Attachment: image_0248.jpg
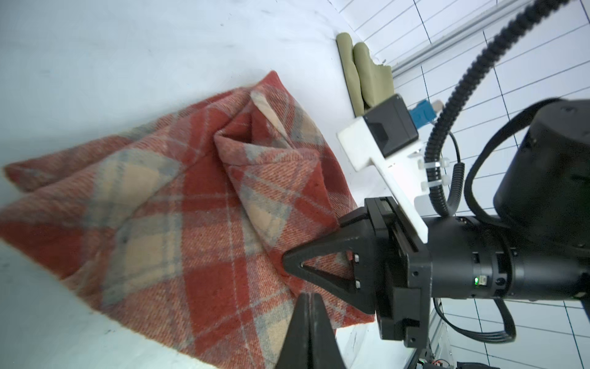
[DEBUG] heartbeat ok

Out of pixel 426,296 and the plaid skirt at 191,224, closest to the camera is pixel 426,296.
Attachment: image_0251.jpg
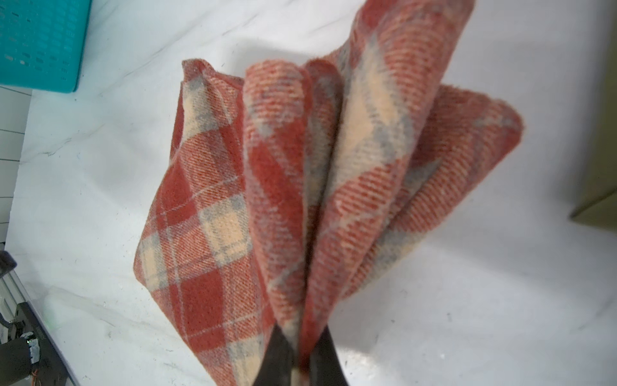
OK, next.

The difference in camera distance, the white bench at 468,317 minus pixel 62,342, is -8.7 inches.
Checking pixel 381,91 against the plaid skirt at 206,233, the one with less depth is pixel 381,91.
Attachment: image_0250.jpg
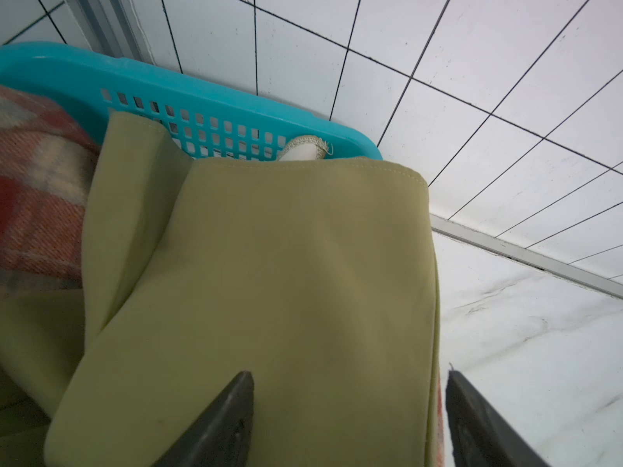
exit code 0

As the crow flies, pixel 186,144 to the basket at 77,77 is 2.9 inches.
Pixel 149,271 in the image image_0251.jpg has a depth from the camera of 7.8 inches.
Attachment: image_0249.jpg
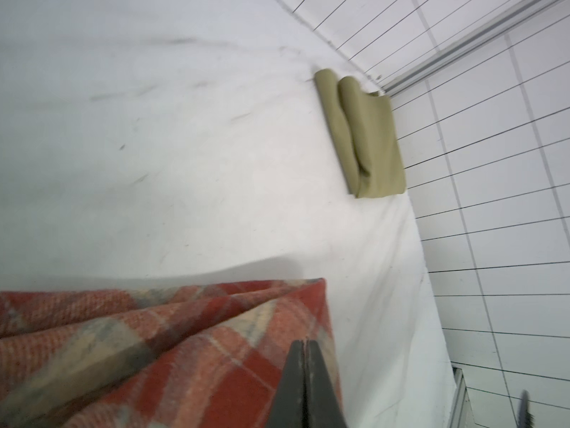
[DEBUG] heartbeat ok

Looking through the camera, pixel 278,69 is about 11.8 inches away.
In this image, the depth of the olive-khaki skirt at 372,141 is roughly 15.0 inches.
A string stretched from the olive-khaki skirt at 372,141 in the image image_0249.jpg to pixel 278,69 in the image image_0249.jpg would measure 7.1 inches.
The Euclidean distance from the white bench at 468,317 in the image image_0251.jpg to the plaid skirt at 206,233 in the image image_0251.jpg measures 7.4 inches.
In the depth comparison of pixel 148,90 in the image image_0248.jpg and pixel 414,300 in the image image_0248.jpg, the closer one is pixel 414,300 in the image image_0248.jpg.
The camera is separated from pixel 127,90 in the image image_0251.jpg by 11.5 inches.
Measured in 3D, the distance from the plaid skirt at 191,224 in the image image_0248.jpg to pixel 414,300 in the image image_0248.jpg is 6.2 inches.
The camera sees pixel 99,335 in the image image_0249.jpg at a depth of 4.6 inches.
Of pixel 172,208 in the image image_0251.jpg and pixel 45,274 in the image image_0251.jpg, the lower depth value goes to pixel 172,208 in the image image_0251.jpg.
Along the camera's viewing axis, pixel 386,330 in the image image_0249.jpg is 13.8 inches out.
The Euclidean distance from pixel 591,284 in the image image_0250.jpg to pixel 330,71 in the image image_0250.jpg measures 16.4 inches.
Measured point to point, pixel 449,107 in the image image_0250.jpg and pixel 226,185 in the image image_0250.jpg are 8.1 inches apart.
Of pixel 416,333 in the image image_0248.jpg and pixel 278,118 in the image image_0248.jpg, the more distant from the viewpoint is pixel 278,118 in the image image_0248.jpg.
